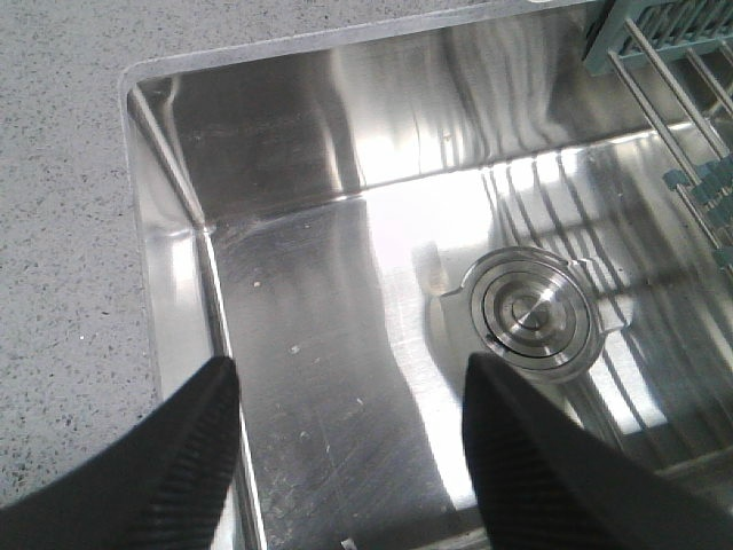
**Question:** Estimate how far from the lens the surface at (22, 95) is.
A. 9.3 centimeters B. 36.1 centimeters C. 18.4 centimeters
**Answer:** B

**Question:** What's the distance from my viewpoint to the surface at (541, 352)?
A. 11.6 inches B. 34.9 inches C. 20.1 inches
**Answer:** C

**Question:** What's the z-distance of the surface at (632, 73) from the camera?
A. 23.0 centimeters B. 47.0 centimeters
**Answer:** B

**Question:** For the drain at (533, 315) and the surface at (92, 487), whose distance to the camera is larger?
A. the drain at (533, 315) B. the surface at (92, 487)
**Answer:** A

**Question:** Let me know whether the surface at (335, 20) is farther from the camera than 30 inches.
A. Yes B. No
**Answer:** B

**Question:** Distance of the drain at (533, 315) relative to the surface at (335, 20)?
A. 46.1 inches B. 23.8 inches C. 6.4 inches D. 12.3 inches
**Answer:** D

